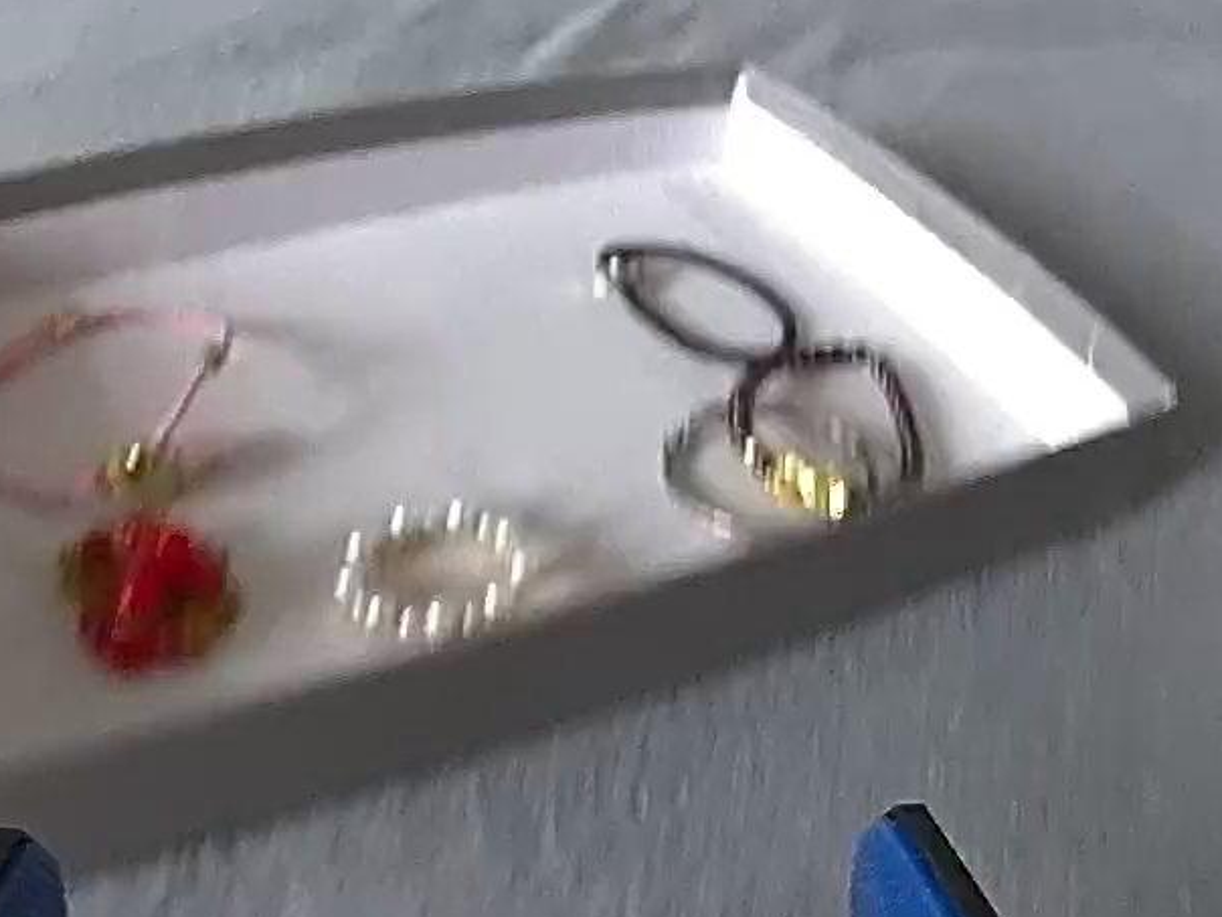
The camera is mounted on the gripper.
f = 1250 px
### Was the camera aimed too far left to have the red charm centred?
no

### Going by the picture, should the red charm be shifted left or right to make it more off-centre?
left

